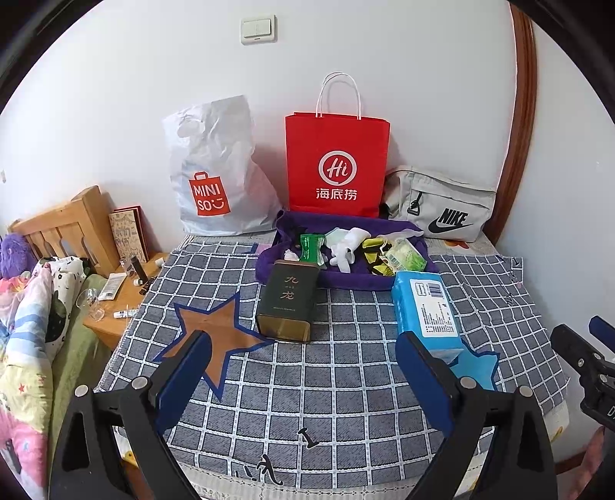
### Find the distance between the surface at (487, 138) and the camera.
The depth is 490 mm.

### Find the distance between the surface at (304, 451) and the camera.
The depth is 228 mm.

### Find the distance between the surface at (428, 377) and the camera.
The depth is 74 mm.

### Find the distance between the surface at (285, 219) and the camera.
The depth is 535 mm.

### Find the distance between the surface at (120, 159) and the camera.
The depth is 562 mm.

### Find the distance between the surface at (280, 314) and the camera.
The depth is 321 mm.

